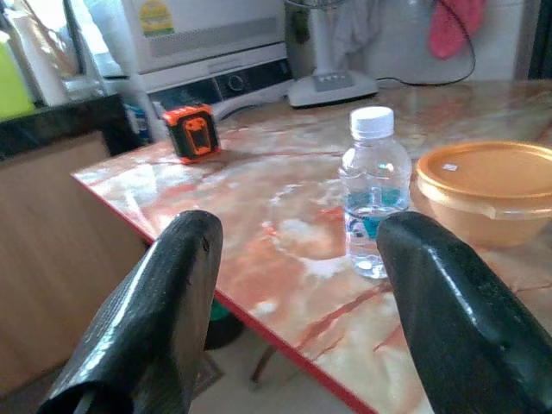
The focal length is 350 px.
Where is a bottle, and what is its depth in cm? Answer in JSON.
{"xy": [375, 185], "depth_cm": 25.6}
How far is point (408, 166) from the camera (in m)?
0.26
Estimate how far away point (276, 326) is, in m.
0.26
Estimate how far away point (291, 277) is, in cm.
31.0
